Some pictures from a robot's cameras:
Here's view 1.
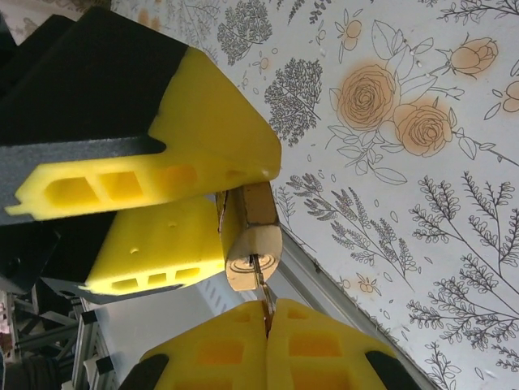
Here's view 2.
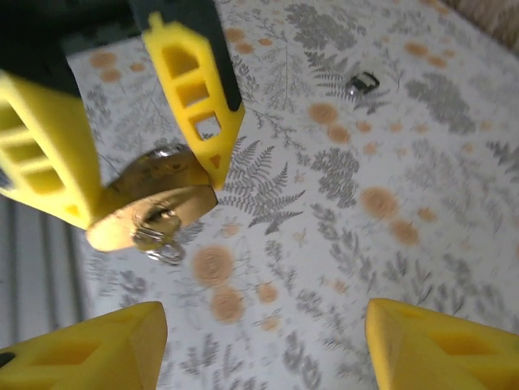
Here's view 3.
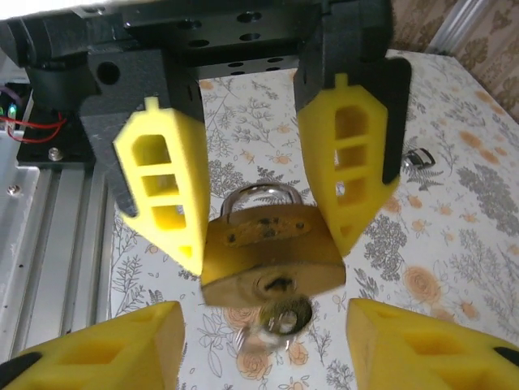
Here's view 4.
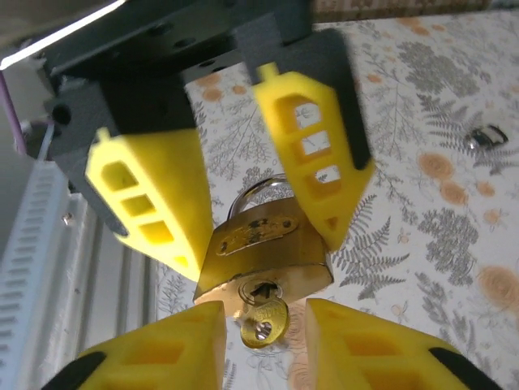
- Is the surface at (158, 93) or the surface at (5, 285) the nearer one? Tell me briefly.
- The surface at (158, 93) is closer to the camera.
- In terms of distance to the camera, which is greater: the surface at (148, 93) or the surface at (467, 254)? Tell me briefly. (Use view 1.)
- My answer is the surface at (467, 254).
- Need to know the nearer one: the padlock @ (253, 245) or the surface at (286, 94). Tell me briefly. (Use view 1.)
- Closer: the padlock @ (253, 245)
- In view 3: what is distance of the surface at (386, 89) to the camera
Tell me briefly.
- It's 0.088 m away.
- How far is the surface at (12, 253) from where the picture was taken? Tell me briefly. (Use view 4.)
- Its depth is about 0.298 m.
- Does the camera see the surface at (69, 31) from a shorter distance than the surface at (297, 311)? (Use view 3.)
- no
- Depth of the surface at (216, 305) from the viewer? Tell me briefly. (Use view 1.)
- 0.330 m.
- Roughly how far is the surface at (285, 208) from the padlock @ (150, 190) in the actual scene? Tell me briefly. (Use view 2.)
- Just about 0.241 m.
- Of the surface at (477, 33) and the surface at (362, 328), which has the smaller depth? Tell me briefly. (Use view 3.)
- The surface at (362, 328) is the nearer one.
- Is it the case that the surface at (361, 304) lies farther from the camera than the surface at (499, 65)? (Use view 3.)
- no
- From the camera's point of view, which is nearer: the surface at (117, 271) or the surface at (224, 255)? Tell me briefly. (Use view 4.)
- Should be the surface at (224, 255).
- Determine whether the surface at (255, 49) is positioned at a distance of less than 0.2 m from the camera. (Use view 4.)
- yes
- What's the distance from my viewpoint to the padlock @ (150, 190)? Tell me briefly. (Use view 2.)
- Maybe 0.113 m.
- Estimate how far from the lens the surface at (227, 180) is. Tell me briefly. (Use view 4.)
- Its depth is about 0.355 m.
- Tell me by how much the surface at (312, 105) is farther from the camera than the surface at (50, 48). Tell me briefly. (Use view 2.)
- That's about 0.306 m.
